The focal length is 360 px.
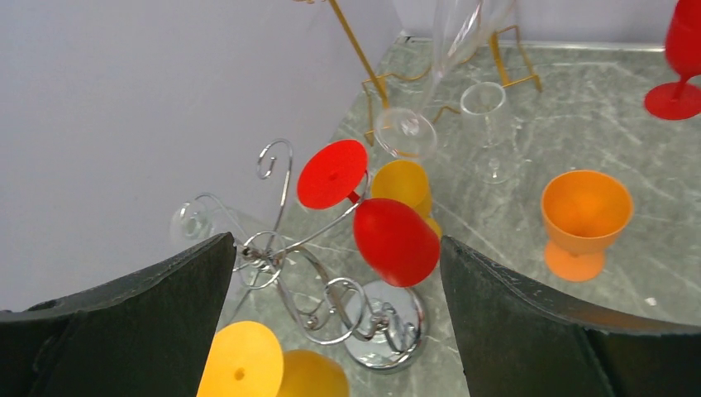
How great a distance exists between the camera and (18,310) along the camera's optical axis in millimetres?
479

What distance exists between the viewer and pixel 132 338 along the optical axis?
8.1 cm

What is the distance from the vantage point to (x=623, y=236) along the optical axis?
1.628ft

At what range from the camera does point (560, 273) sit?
507 millimetres

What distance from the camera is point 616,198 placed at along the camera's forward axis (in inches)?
15.33

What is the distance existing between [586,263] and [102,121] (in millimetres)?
707

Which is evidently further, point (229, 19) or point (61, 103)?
point (229, 19)

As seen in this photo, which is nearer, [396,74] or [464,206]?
[464,206]

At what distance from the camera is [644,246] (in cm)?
48.0

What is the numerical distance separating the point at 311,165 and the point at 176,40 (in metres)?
0.361

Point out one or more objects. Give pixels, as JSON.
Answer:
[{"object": "red plastic wine glass", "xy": [396, 240]}, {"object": "chrome wire rack", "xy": [388, 339]}]

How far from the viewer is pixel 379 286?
60.3 centimetres

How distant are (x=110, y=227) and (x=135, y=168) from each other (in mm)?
97

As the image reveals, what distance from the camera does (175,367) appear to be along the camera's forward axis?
0.100m

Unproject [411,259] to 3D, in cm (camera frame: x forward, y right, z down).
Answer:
(37.3, 6.4, 6.1)

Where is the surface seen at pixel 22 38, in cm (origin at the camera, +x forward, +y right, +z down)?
(41.2, -38.1, -18.9)

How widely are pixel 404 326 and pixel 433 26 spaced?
0.699m

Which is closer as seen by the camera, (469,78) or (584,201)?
(584,201)
